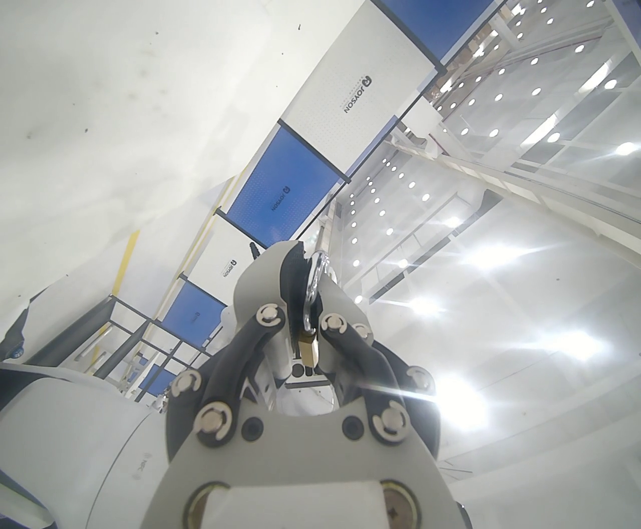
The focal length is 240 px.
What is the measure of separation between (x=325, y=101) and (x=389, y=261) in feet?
13.96

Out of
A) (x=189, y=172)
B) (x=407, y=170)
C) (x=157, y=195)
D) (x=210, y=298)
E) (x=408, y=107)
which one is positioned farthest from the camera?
(x=407, y=170)

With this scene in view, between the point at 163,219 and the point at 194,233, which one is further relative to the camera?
the point at 194,233

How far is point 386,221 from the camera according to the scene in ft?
21.95

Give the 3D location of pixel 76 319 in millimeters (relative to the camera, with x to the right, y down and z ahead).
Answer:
(-1887, 446, 1815)

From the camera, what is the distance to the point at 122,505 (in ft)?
1.03

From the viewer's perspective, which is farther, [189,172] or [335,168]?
[335,168]

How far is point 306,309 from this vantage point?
0.12 m

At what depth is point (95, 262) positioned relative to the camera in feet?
5.09

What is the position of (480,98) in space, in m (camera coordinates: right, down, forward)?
(4.196, -4.115, 5.603)

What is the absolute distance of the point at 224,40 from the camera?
19.2 cm

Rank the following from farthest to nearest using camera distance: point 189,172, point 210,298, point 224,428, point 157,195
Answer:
point 210,298
point 189,172
point 157,195
point 224,428

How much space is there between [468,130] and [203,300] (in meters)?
7.07

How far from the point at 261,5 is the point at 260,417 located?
1.012 ft

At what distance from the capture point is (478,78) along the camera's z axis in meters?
5.80

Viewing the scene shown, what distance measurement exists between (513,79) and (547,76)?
79.6 cm

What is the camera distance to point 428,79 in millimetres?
2430

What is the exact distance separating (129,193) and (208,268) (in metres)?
4.14

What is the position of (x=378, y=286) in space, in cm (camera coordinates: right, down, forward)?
(170.5, 56.2, 604.5)

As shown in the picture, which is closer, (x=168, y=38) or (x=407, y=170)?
(x=168, y=38)

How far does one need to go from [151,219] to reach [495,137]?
22.144ft

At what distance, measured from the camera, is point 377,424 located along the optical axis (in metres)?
0.06

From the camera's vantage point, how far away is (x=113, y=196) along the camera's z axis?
21.9cm
